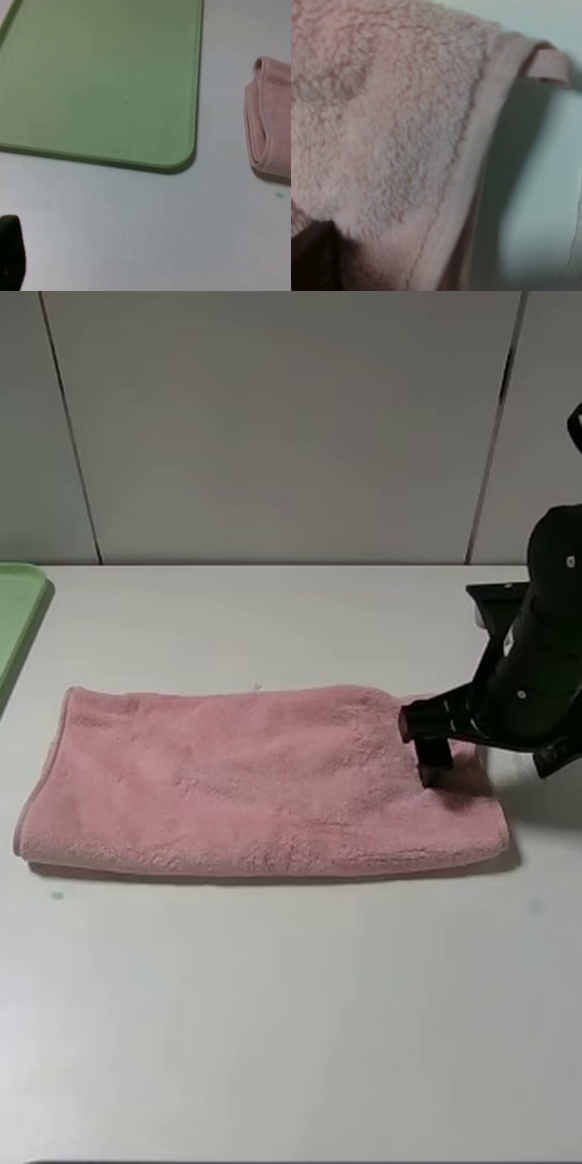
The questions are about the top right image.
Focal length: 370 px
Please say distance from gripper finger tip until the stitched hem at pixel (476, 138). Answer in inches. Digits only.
1.8
